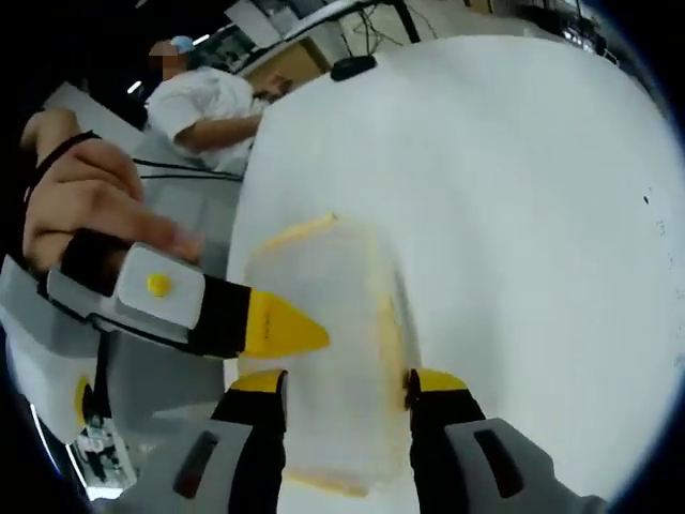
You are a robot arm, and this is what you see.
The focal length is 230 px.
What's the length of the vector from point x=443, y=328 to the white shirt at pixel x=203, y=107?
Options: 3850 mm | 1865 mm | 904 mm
904 mm
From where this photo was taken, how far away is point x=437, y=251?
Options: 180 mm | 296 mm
180 mm
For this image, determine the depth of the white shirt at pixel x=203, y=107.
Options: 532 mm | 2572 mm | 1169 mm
532 mm
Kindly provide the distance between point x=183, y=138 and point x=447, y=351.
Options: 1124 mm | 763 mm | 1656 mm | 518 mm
763 mm
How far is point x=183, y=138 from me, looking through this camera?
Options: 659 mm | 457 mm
457 mm
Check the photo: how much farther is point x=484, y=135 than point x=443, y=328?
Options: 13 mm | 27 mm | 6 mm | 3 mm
27 mm
